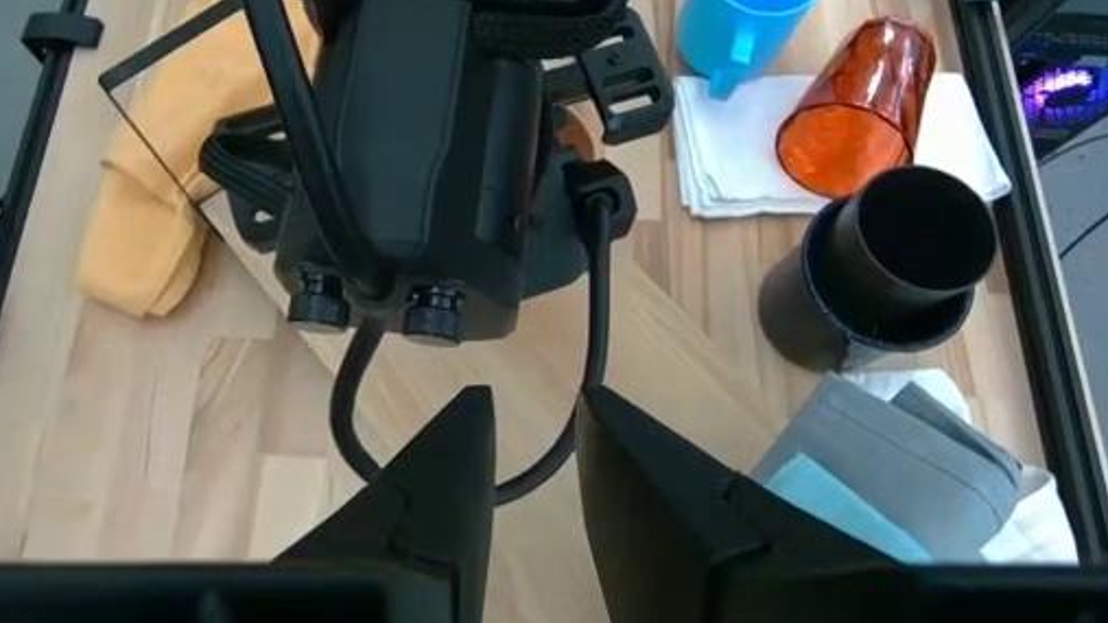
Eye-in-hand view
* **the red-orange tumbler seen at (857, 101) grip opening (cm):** 8.3
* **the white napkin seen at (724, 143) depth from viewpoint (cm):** 53.8
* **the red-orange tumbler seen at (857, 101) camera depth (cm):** 46.6
